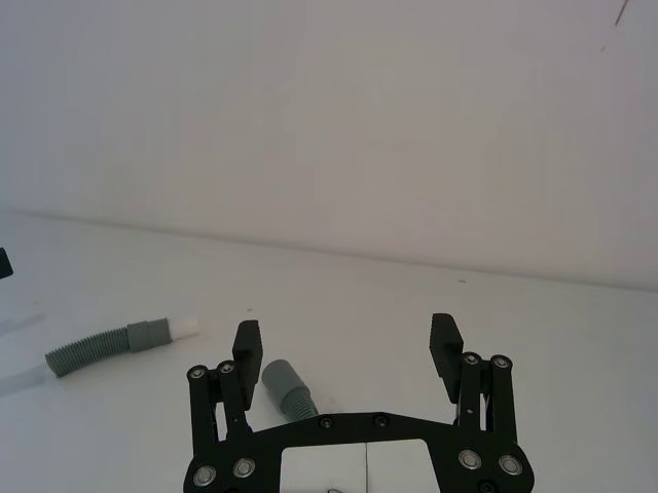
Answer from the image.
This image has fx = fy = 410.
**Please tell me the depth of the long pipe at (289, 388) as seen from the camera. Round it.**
Looks like 12 in.

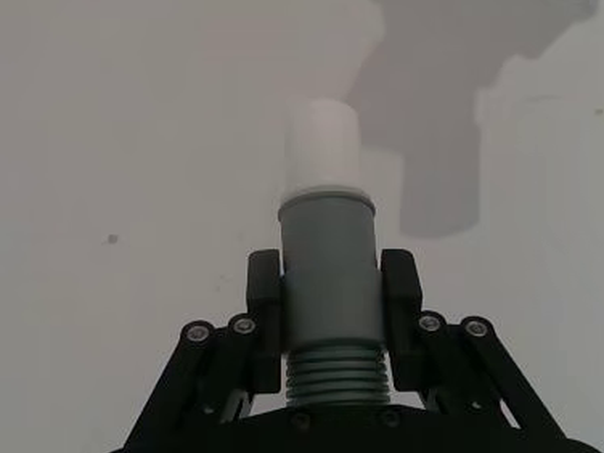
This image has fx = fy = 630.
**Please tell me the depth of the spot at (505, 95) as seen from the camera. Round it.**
Looks like 11 in.

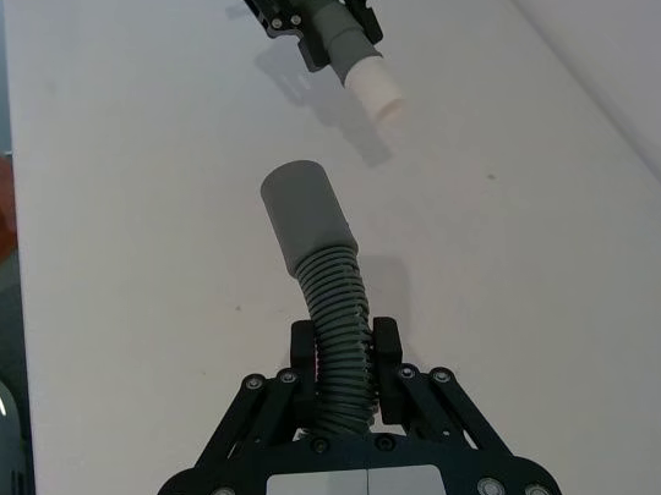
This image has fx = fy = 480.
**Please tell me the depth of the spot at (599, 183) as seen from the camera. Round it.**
Looks like 16 in.

